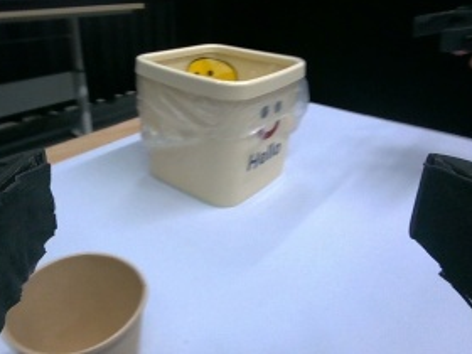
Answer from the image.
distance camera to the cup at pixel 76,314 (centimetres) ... 23.7
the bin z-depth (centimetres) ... 36.6
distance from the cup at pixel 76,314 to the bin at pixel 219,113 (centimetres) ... 21.8
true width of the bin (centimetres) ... 19.4
